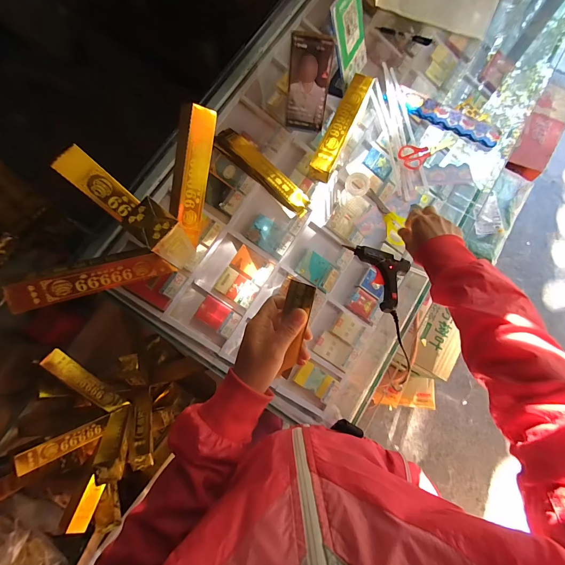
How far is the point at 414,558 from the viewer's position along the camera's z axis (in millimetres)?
182

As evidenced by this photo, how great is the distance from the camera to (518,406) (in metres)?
0.31

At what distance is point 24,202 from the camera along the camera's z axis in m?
0.57

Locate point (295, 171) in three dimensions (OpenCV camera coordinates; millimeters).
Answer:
(29, -255, 687)

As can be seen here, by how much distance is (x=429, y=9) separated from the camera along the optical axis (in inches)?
26.54

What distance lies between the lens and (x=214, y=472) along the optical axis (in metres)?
0.31

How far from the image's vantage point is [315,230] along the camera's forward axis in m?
0.70

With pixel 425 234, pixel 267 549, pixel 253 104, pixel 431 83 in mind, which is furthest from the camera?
pixel 431 83

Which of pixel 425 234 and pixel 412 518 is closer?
pixel 412 518

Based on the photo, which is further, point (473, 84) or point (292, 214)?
point (473, 84)

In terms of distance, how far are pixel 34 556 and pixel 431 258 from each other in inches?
40.62

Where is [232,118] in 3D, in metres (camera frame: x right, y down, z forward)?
(-0.113, -0.367, 0.670)

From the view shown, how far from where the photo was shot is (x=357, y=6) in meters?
0.55

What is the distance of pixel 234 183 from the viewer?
2.115 ft

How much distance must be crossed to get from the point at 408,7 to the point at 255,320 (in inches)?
31.66

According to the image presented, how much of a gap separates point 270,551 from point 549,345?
336mm

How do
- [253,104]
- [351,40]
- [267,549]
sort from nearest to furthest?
[267,549], [351,40], [253,104]

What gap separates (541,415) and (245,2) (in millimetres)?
1184

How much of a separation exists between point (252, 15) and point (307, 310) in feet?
3.35

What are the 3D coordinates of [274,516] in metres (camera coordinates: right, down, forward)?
(-0.006, 0.173, 0.222)

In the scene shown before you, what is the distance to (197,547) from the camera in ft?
0.67

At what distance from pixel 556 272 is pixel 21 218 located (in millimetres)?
1800

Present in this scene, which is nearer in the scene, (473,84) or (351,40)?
(351,40)
